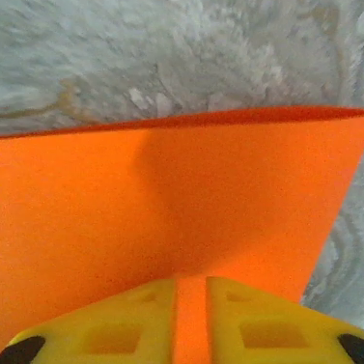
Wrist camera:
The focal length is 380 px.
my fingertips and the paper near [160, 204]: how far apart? 28 millimetres
